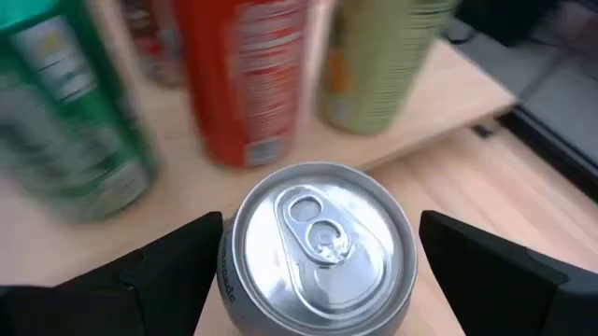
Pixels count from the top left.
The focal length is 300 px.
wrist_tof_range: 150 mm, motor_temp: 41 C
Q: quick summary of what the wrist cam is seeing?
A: A drinks can with a shiny metal lid and pull tab is in the foreground, near the black gripper fingers. Behind it are several more cans, out of focus, on a pale wooden surface. There's a dark rail off to the upper right.
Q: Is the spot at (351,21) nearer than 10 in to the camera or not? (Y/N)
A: Y.
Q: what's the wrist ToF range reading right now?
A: The wrist ToF range reads 150 mm.
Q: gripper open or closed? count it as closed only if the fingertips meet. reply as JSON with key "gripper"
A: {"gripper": "open"}
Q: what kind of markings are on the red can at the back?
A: It has blurry whitish markings that look like printing, but they're too out of focus to read.
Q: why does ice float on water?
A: Ice is less dense than liquid water because its molecules spread out into an open crystal structure when it freezes.
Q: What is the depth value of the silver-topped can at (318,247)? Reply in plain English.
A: It's 3.6 in away.
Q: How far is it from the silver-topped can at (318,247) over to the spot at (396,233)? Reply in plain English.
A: 1.1 in or so.
